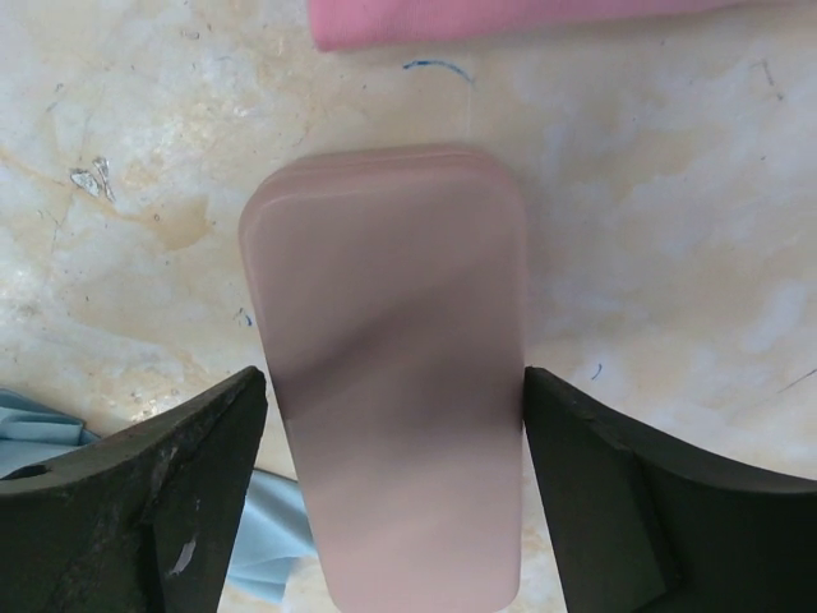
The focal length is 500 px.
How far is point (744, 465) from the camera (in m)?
0.080
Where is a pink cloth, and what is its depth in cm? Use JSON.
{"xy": [345, 24], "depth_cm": 10.8}
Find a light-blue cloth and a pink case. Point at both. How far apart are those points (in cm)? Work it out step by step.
Light-blue cloth: at (273, 537), depth: about 19.5 cm
Pink case: at (384, 256), depth: about 11.9 cm
Gap across the image: about 11.2 cm
Depth gap = 19.5 - 11.9 = 7.6 cm
Distance = sqrt(gap across the image^2 + depth gap^2) = sqrt(11.2^2 + 7.6^2) = 13.5 cm
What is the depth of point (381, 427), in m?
0.139
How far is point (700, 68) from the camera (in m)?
0.126
